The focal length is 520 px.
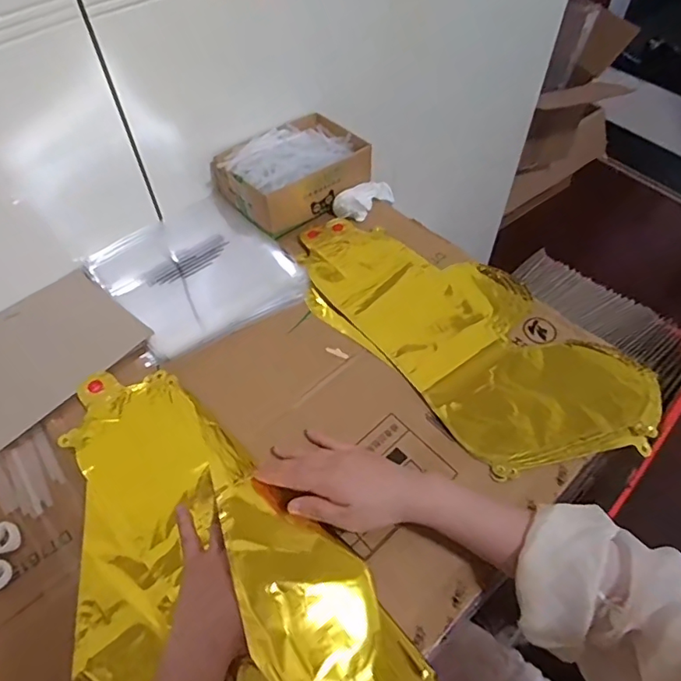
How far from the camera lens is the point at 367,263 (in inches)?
26.45

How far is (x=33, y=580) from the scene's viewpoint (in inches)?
18.03

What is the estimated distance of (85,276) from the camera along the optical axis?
2.158 feet

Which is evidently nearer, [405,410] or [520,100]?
[405,410]

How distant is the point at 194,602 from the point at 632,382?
495 millimetres

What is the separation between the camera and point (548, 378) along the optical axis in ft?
1.862

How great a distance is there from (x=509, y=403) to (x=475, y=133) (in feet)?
3.738

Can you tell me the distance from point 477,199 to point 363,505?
1.348 metres

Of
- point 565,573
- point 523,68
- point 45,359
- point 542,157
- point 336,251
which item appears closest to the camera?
point 565,573

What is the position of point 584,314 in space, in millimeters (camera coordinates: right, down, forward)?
(472, -50, 999)

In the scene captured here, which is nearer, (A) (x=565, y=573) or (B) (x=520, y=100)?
(A) (x=565, y=573)

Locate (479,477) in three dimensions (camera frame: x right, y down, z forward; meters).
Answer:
(0.136, 0.134, 0.506)

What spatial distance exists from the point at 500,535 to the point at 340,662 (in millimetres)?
162

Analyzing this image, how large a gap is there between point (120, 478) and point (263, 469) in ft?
0.465

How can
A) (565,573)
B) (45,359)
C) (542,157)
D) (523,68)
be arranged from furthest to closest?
(542,157) > (523,68) > (45,359) > (565,573)

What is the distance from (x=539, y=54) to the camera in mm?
1204

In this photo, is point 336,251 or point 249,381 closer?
point 249,381

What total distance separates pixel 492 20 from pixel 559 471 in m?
1.119

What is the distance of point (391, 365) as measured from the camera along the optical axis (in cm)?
58.0

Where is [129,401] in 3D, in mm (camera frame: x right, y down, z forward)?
(-224, 65, 551)

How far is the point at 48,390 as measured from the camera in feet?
1.889

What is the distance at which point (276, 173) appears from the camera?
0.698 m

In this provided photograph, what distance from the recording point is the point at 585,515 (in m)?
0.423
